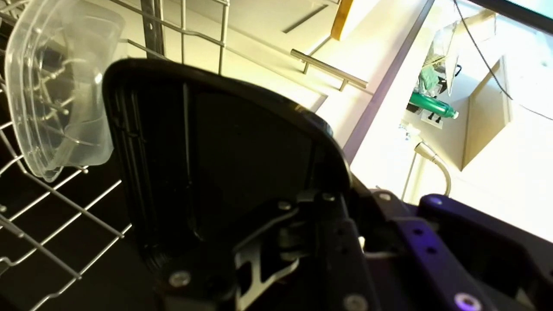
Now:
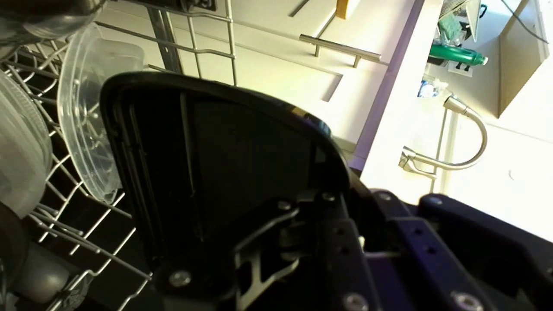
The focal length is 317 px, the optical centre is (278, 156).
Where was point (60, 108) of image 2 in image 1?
[9, 55]
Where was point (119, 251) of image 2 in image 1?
[49, 241]
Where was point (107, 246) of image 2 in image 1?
[35, 234]
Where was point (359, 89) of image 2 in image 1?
[342, 112]
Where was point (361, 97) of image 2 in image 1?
[343, 120]
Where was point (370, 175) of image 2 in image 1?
hidden
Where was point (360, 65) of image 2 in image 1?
[346, 89]
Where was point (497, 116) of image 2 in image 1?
[460, 169]
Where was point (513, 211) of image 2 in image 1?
hidden
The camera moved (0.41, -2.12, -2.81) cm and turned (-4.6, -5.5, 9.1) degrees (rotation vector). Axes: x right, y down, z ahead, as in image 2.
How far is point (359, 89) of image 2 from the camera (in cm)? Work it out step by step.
In image 1: (342, 112)
Lens distortion: small
Corrected for the turn = (342, 112) rotated by (4.6, 5.5, -9.1) degrees = (365, 72)
Parallax in y = 72 − 89 = -17 px
Pixels from centre = 72 − 156 = -84 px
Depth = (focal length × move down − pixels from centre × move ahead) / parallax = (317 × (-2.12) − (-84) × (-2.81)) / (-17) = (-672.04 − 236.04) / (-17) = -908.08 / (-17) = 53.4 cm
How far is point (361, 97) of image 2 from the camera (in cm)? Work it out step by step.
In image 1: (343, 120)
Lens distortion: small
Corrected for the turn = (343, 120) rotated by (4.6, 5.5, -9.1) degrees = (368, 80)
Parallax in y = 80 − 97 = -17 px
Pixels from centre = 80 − 156 = -76 px
Depth = (focal length × move down − pixels from centre × move ahead) / parallax = (317 × (-2.12) − (-76) × (-2.81)) / (-17) = (-672.04 − 213.56) / (-17) = -885.6 / (-17) = 52.1 cm
